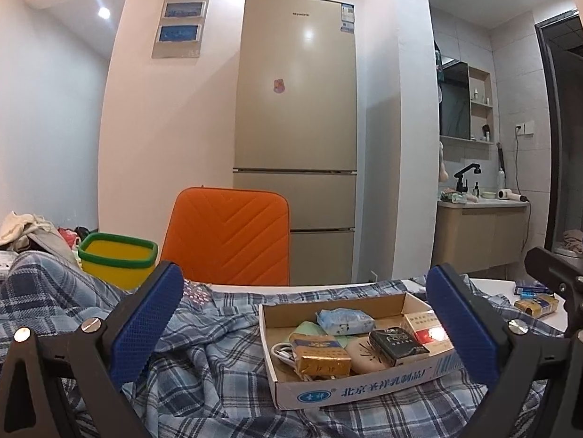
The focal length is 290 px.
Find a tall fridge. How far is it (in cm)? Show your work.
Position in the image: (297, 68)
Edge pixels: (235, 138), (356, 142)
Apparent size = √((356 - 235)² + (142 - 138)²) = 121 px
Actual size ≈ 50.8 cm
Depth = focal length × actual size / apparent size = 290 × 50.8 / 121 = 121.8 cm
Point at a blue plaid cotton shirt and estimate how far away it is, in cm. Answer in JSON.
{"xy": [203, 400], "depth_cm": 21.1}
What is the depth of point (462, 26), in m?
1.915
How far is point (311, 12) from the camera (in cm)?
117.9
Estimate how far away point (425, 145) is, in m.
1.372
